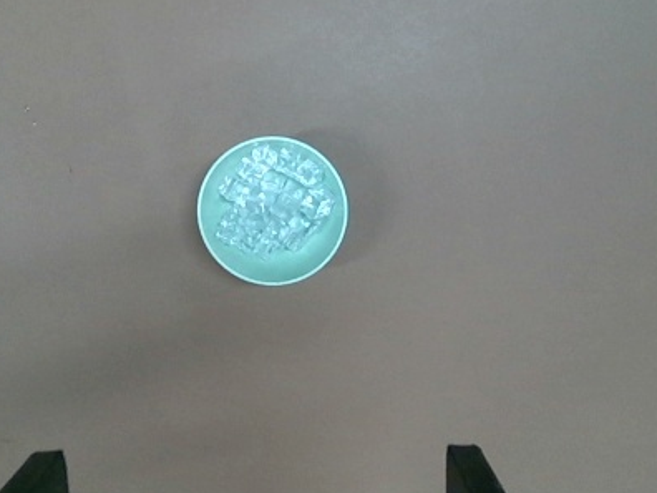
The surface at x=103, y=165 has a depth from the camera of 0.608 m.
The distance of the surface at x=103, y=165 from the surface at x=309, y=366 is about 0.285 m.
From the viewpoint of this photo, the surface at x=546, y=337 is 0.664 m away.
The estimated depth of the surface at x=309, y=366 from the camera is 0.658 m.
